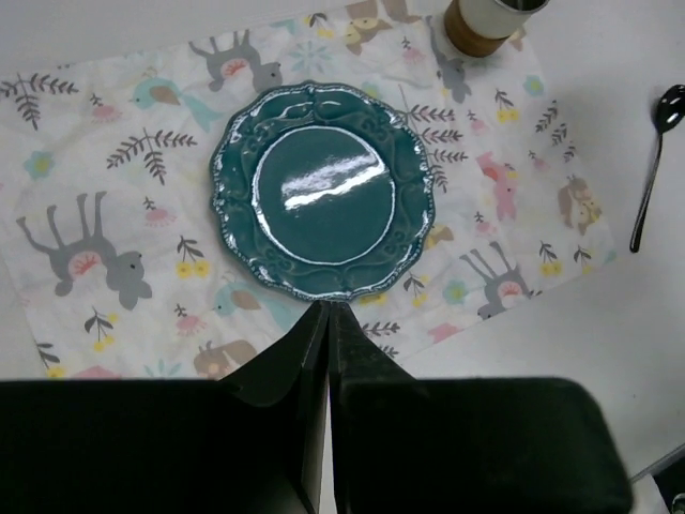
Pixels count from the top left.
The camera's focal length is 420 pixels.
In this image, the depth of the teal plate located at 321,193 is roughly 39.0 centimeters.
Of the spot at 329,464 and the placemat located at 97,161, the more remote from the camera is the placemat located at 97,161.
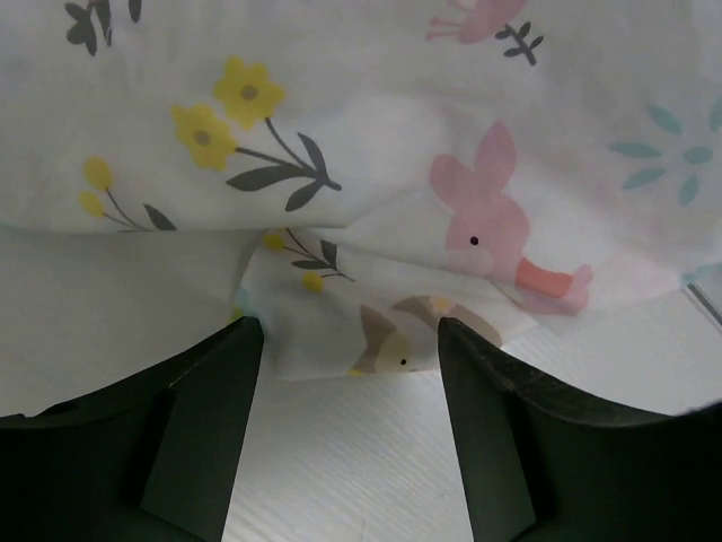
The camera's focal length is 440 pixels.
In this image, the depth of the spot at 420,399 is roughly 16.8 centimeters.
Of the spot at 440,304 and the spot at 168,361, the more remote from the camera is the spot at 440,304.
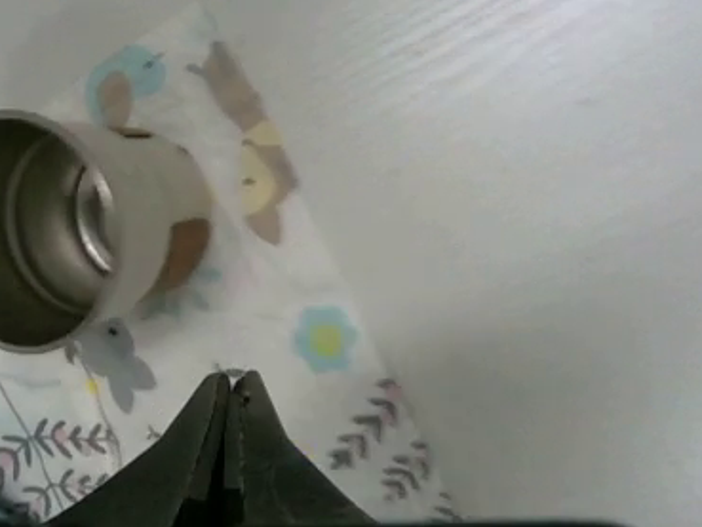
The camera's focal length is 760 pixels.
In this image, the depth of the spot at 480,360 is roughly 28.1 centimeters.
